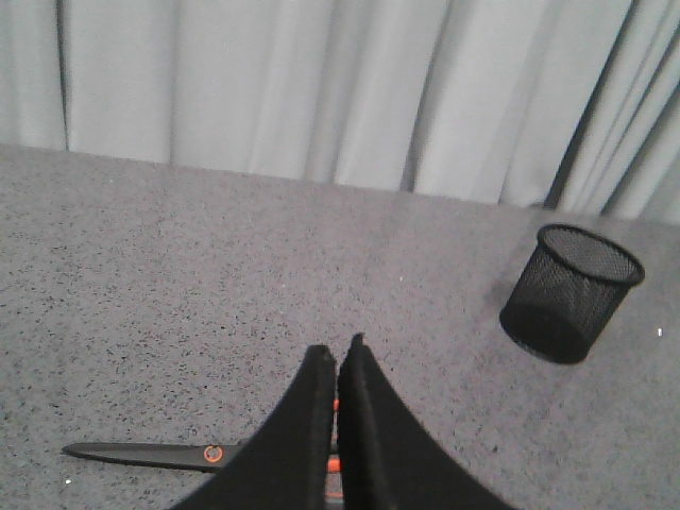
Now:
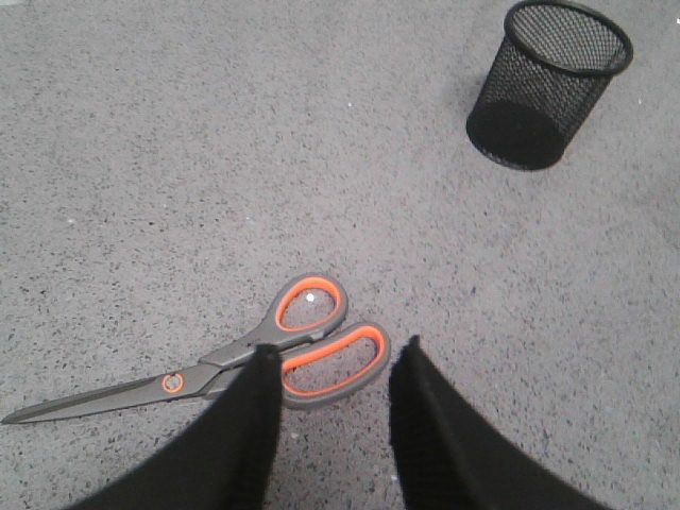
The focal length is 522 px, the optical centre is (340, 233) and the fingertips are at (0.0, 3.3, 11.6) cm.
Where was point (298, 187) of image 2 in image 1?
[348, 328]
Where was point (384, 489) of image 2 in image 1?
out of view
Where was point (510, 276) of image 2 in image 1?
[531, 446]
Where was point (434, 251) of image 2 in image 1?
[461, 407]
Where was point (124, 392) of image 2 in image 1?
[170, 452]
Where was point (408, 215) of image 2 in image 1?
[441, 372]
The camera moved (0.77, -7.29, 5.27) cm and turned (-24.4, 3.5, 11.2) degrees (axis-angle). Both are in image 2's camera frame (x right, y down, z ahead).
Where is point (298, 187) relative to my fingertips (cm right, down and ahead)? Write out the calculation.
Match in image 1: (348, 328)
Lens distortion: small
Without the rotation = (348, 328) rotated by (24.4, -3.5, -11.2) degrees = (312, 103)
Shift in y = 103 - 187 = -84 px
Pixels from centre = 103 - 233 = -130 px
Depth = (focal length * move down - pixels from centre * move ahead) / shift = (522 * (-7.29) - (-130) * 5.27) / (-84) = (-3805.38 - (-685.1)) / (-84) = -3120.28 / (-84) = 37.1 cm
Right of the camera = (x - centre x) * depth / focal length = (298 - 340) * 37.1 / 522 = -3.0 cm
Down from the camera = (y - centre y) * depth / focal length = (187 - 233) * 37.1 / 522 = -3.3 cm
Offset = (right, down, depth) - fingertips = (-3.0, -3.3, 37.1) - (0.0, 3.3, 11.6) = (-3.0, -6.6, 25.5) cm
Between the fingers? no
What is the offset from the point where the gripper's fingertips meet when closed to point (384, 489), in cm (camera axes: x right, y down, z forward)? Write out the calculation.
Match in image 1: out of view, so can't triangulate
Estimated depth: about 26.7 cm
Right of the camera: about 2.2 cm
Down from the camera: about 12.9 cm
Offset = (right, down, depth) - fingertips = (2.2, 12.9, 26.7) - (0.0, 3.3, 11.6) = (2.2, 9.6, 15.1) cm
Between the fingers? no
